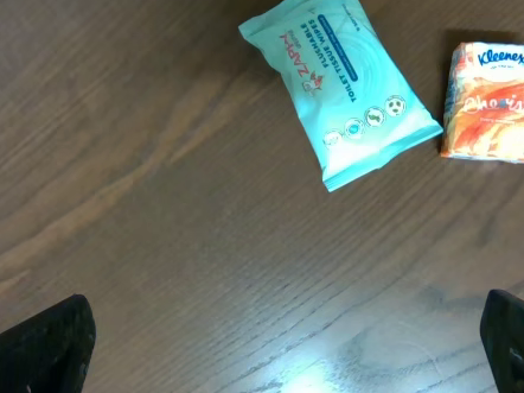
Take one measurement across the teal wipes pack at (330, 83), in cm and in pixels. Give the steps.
Actual span ≈ 6.8 cm
Edges: (295, 104), (386, 52)
Span in the image = √((386 − 295)² + (104 − 52)²) = 105 px
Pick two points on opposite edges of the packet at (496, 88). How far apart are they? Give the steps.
Actual span ≈ 7.2 cm
Edges: (491, 159), (500, 44)
Span in the image = √((500 − 491)² + (159 − 44)²) = 115 px
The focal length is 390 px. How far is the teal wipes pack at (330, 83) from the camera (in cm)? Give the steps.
Depth = focal length × actual span / span in the image = 390 × 6.8 / 105 = 25.3 cm
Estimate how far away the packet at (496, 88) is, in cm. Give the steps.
Depth = focal length × actual span / span in the image = 390 × 7.2 / 115 = 24.4 cm
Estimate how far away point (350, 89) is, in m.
0.250
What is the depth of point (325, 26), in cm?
25.1
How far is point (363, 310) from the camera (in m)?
0.274
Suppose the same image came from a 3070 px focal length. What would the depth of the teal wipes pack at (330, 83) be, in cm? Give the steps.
Depth = focal length × actual span / span in the image = 3070 × 6.8 / 105 = 198.8 cm
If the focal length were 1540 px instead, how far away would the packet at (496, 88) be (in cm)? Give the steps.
Depth = focal length × actual span / span in the image = 1540 × 7.2 / 115 = 96.4 cm
